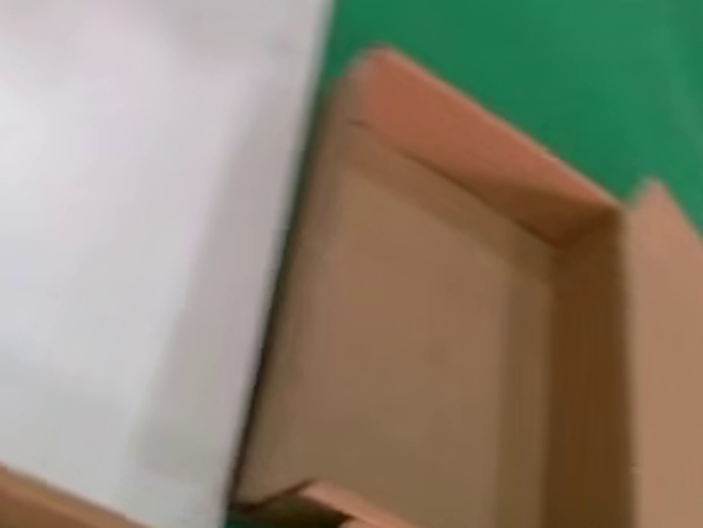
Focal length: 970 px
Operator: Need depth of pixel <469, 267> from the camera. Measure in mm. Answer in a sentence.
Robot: The camera is separated from pixel <469, 267> by 535 millimetres.
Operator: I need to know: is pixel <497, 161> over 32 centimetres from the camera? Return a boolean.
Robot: true
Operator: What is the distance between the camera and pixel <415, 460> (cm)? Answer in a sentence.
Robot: From the lens, pixel <415, 460> is about 45.4 centimetres away.
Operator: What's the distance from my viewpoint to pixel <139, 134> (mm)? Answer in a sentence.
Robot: Looking through the camera, pixel <139, 134> is about 428 millimetres away.
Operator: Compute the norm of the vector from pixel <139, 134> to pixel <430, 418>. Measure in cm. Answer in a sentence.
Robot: Measured point to point, pixel <139, 134> and pixel <430, 418> are 19.2 centimetres apart.
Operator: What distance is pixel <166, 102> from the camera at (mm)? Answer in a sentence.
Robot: The estimated depth of pixel <166, 102> from the camera is 445 millimetres.
